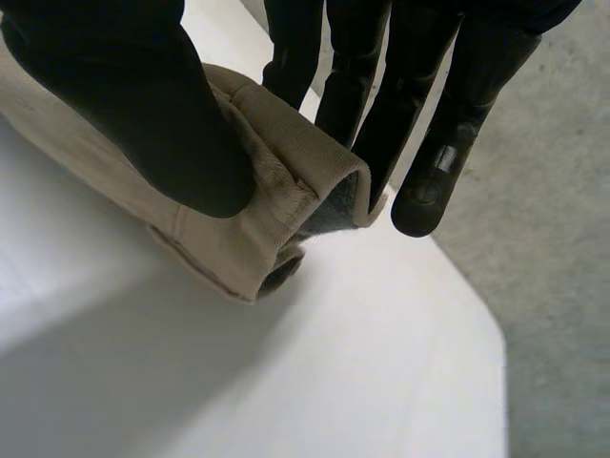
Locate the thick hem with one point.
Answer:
(253, 243)

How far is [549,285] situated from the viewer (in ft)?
1.84

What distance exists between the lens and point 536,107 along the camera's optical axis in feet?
1.68

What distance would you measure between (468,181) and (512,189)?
62mm

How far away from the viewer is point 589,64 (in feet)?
1.56

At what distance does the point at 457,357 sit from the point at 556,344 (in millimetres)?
253

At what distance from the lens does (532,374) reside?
0.61m

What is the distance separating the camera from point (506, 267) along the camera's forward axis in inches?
22.98

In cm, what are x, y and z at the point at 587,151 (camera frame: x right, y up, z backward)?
(38.5, 10.0, -50.0)

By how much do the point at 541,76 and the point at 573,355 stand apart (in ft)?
1.37

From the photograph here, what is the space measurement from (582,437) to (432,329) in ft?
1.31

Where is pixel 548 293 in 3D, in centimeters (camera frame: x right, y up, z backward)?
(37.5, -10.3, -56.5)

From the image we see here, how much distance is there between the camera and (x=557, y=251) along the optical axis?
546mm

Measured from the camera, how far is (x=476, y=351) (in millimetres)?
492

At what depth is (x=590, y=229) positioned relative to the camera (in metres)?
0.52
